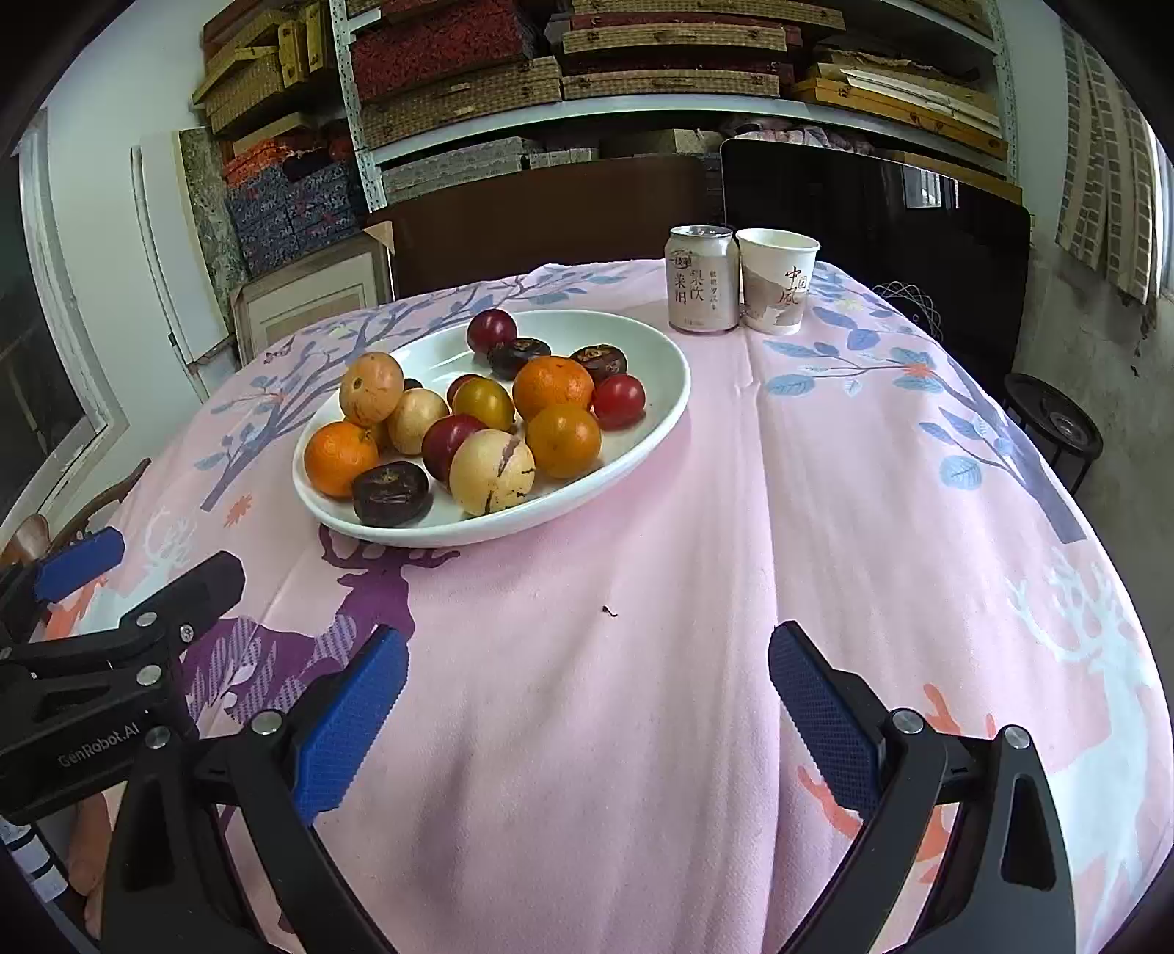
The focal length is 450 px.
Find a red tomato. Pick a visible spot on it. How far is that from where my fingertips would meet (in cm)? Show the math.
Where the fingertips would meet: at (593, 625), depth ≈ 12.9 cm
Red tomato: at (617, 402), depth ≈ 25.0 cm
Ahead = object depth - fingertip depth = 25.0 - 12.9 = 12.1 cm
Right of the fingertips ≈ 1.4 cm
Down from the fingertips ≈ -9.2 cm
Total distance = sqrt(ahead^2 + right^2 + down^2) = sqrt(12.1^2 + 1.4^2 + (-9.2)^2) = 15.3 cm
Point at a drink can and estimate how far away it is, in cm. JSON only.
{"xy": [698, 253], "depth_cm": 31.7}
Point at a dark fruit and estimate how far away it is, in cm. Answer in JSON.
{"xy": [389, 494], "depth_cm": 21.0}
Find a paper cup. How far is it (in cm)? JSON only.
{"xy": [776, 260], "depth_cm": 30.0}
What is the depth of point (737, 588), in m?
0.181
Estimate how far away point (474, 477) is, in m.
0.195
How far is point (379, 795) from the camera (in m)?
0.131
